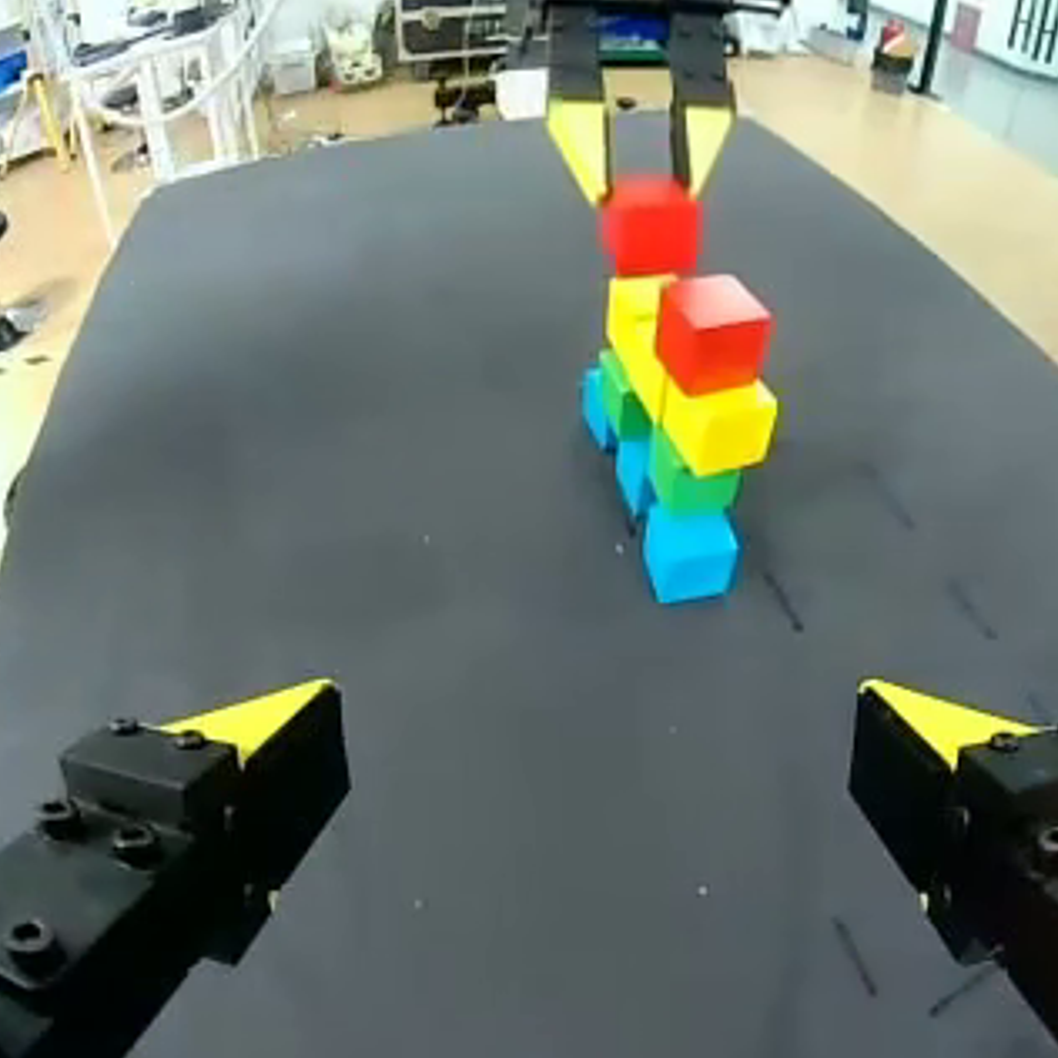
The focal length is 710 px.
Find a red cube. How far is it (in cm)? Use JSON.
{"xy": [711, 326], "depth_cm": 23.1}
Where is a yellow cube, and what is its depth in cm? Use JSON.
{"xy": [718, 433], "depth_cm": 25.0}
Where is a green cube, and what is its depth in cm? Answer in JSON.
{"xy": [688, 493], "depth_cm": 27.5}
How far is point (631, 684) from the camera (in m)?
0.263
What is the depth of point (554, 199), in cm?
56.0
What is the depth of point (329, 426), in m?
0.355
